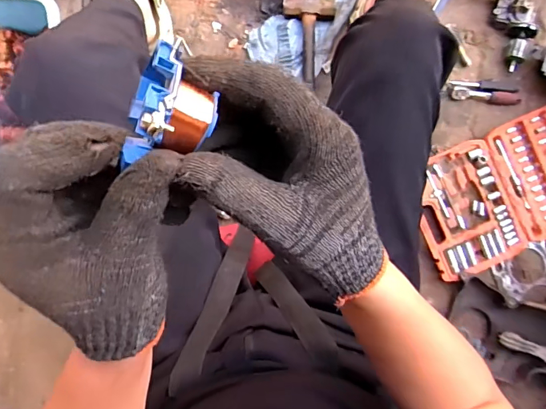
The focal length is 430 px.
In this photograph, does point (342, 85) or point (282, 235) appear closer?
point (282, 235)

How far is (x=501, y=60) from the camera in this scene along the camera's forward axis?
831 millimetres

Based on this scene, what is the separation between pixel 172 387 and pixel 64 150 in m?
0.332

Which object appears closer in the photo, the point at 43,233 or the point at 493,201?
the point at 43,233

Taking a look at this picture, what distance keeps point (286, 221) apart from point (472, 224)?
0.740 meters

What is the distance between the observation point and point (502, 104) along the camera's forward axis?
83.3 cm

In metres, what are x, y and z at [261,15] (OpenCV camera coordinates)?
(-0.023, -0.374, 0.856)

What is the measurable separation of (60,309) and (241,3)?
790 mm

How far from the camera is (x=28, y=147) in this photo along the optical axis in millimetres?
183

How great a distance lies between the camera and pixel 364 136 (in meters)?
0.465

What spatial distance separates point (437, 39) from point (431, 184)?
43.8cm

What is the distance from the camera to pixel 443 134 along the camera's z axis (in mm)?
861

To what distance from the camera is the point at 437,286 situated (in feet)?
2.813

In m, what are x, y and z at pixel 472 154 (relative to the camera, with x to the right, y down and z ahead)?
(0.391, -0.099, 0.824)

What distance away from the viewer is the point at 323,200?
0.218 metres

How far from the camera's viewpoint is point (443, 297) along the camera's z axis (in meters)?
0.855

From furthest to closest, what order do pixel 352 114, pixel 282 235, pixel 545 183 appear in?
pixel 545 183, pixel 352 114, pixel 282 235

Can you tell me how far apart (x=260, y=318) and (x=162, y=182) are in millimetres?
311

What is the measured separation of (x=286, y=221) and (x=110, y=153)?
86mm

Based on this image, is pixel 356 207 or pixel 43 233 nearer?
pixel 43 233

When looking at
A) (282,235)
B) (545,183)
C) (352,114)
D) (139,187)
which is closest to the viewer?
(139,187)

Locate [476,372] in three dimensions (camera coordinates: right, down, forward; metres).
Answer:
(0.164, 0.136, 0.339)

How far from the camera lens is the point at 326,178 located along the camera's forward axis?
0.217 m
